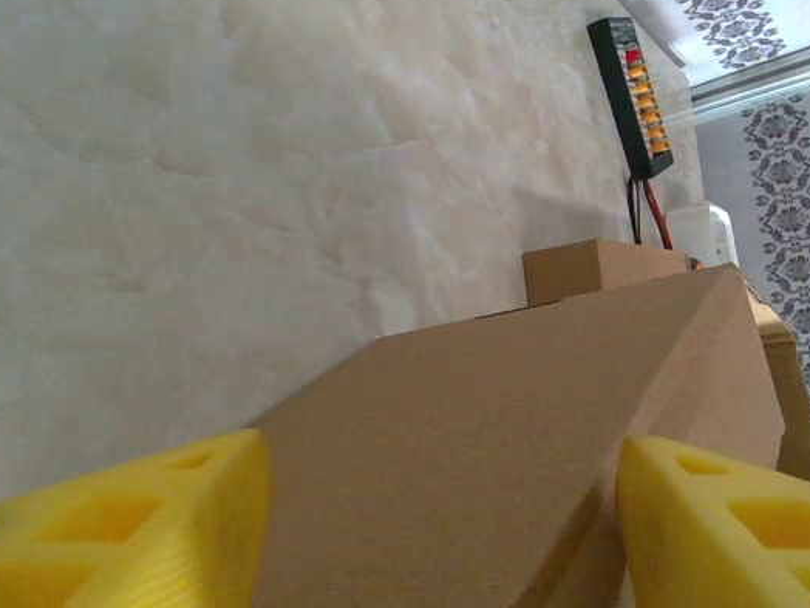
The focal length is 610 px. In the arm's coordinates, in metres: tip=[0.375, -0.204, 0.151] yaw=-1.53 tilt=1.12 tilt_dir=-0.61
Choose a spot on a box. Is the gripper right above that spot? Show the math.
Box: at (444, 464)
Going straight down, the gripper lands at: (77, 458)
Gap right in the picture: about 0.023 m
Gap up in the picture: about -0.001 m
Picture right, in the arm's axes = (cos(yaw), sin(yaw)) = (cos(-1.53), sin(-1.53)) = (0.041, -0.999)
Picture up, in the arm's axes = (-sin(yaw), cos(yaw)) = (0.999, 0.041)
Move = gap right * picture right + gap up * picture up = 0.023 * (0.041, -0.999) + (-0.001) * (0.999, 0.041) = (0.000, -0.023) m
New position = tip + move = (0.375, -0.204) + (0.000, -0.023) = (0.375, -0.227) m
Distance to move = sqrt(0.000^2 + (-0.023)^2) = 0.023 m
Lined up (within 0.02 m)? 0.023 >= 0.02, so no
